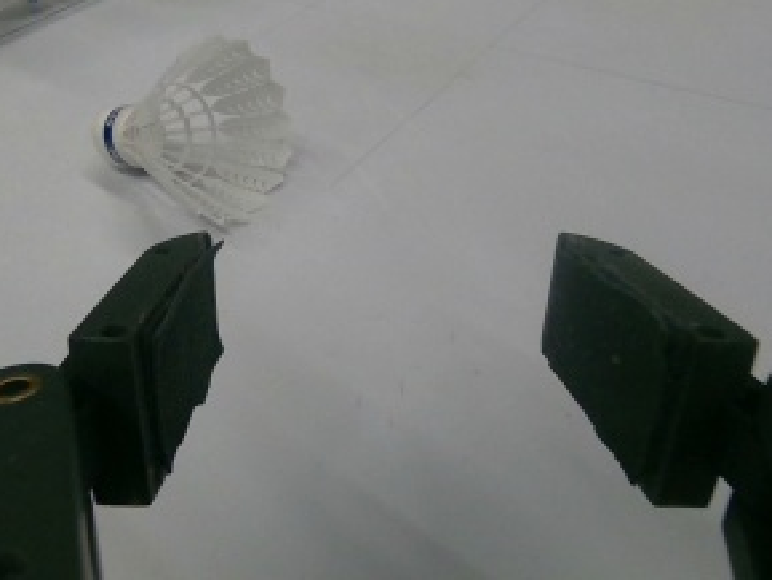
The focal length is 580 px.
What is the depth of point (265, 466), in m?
0.148
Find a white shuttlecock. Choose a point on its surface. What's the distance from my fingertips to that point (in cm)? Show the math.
Where the fingertips would meet: at (381, 292), depth ≈ 11.2 cm
White shuttlecock: at (231, 172), depth ≈ 21.2 cm
Forward = object depth - fingertip depth = 21.2 - 11.2 = 10.0 cm
Right of the fingertips ≈ -4.7 cm
Down from the fingertips ≈ -3.8 cm
Distance = sqrt(forward^2 + right^2 + down^2) = sqrt(10.0^2 + (-4.7)^2 + (-3.8)^2) = 11.7 cm
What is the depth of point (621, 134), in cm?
23.2
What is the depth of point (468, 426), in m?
0.150
